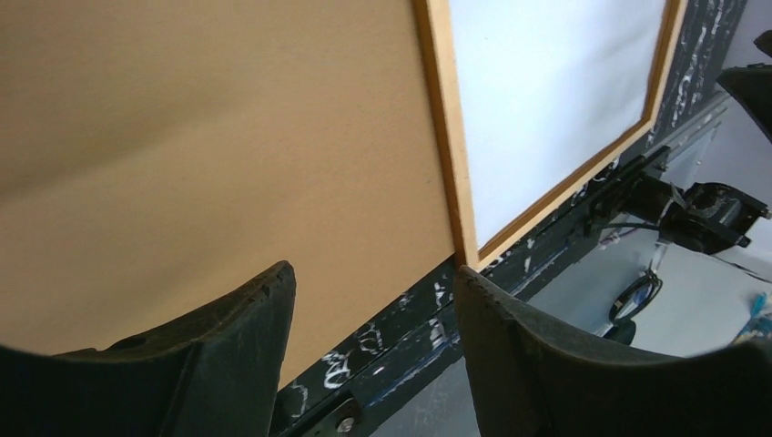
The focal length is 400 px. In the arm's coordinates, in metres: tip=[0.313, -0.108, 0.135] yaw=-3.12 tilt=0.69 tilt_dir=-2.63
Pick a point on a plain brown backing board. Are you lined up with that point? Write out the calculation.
Plain brown backing board: at (218, 150)
Where the gripper would land if lowered vertically: (255, 163)
Gap right in the image ≈ -0.019 m
Gap up in the image ≈ 0.013 m
Image right, in the arm's axes = (cos(yaw), sin(yaw)) = (cos(-3.12), sin(-3.12)) = (-1.000, -0.022)
Image up, in the arm's axes = (-sin(yaw), cos(yaw)) = (0.022, -1.000)
Move = gap right * image right + gap up * image up = -0.019 * (-1.000, -0.022) + 0.013 * (0.022, -1.000) = (0.019, -0.013) m
New position = tip + move = (0.313, -0.108) + (0.019, -0.013) = (0.332, -0.121) m
Length of the move = sqrt(0.019^2 + (-0.013)^2) = 0.023 m
Lined up (within 0.02 m)? 0.023 >= 0.02, so no
